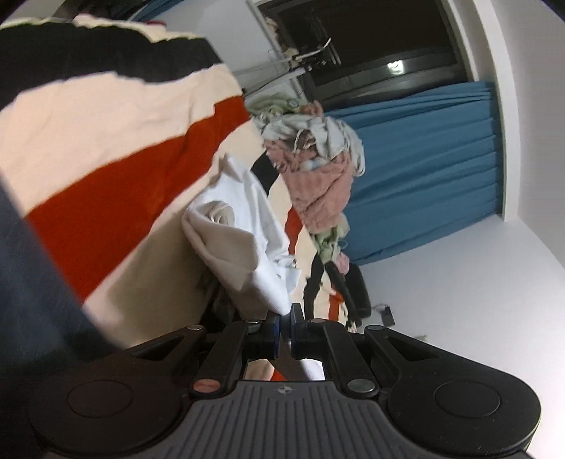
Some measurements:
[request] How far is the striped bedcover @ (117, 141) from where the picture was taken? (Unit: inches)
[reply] 9.0
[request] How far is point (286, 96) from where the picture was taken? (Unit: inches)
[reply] 57.1
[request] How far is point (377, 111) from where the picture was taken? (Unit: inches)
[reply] 63.3
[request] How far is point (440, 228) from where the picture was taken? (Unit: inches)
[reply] 87.0
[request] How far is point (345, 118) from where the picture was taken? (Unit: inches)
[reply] 65.0
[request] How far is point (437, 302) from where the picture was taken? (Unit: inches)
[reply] 72.5
